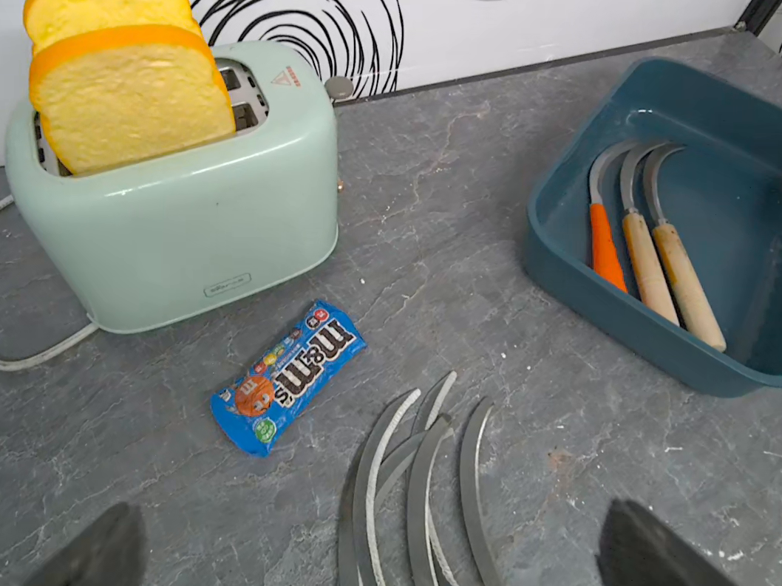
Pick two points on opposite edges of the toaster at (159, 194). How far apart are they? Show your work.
Real size ≈ 20.7 cm
Opposite edges: (32, 231), (336, 144)
Apparent size = √((336 − 32)² + (231 − 144)²) = 316 px
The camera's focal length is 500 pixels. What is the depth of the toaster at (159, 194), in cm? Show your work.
Distance from the camera = focal length × real size / apparent size = 500 × 20.7 / 316 = 32.8 cm
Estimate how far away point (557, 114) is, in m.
0.63
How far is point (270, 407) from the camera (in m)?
0.39
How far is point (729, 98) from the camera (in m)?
0.57
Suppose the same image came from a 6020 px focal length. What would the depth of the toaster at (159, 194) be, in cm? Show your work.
Distance from the camera = focal length × real size / apparent size = 6020 × 20.7 / 316 = 394.3 cm
